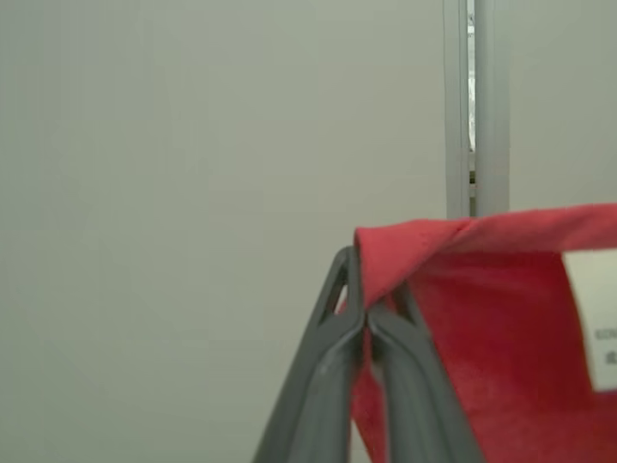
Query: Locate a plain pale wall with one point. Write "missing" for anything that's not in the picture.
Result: (82,159)
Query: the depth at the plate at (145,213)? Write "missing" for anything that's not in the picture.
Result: missing
